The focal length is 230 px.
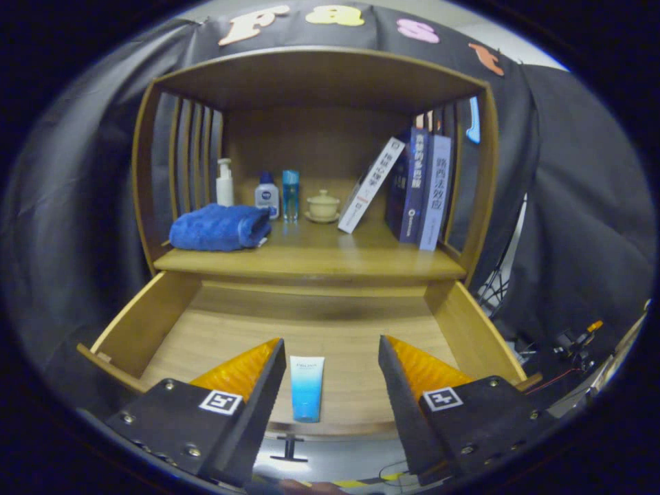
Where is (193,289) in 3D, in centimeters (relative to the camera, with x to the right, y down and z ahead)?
(-28.3, 9.7, 39.7)

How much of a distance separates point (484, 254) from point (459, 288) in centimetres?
73.2

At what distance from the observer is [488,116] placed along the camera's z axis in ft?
0.721

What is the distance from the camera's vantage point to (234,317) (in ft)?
1.187

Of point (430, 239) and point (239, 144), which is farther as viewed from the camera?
point (239, 144)

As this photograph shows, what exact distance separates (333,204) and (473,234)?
0.318 metres

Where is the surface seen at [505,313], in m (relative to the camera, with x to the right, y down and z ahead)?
(0.992, 0.413, 0.933)

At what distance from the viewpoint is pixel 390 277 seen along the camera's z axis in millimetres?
321

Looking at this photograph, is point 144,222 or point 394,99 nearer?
point 144,222

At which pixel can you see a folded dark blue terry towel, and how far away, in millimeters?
(218, 228), 334 millimeters

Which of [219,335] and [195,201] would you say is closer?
[219,335]

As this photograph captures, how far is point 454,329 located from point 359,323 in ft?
0.549

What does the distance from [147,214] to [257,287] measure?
0.896 ft

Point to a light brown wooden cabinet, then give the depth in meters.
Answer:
[315, 265], 0.335 meters

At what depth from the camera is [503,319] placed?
0.945 meters

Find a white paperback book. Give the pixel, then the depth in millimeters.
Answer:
[370, 185], 436 millimeters

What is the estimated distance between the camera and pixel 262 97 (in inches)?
15.46

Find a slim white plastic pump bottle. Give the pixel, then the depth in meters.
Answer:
[223,183], 0.476 meters

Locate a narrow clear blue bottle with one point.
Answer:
(291, 194)

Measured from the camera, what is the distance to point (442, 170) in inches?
13.67

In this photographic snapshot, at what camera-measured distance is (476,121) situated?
553 mm

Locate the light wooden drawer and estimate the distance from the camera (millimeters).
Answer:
[163,320], 287 millimeters

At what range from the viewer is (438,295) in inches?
14.98
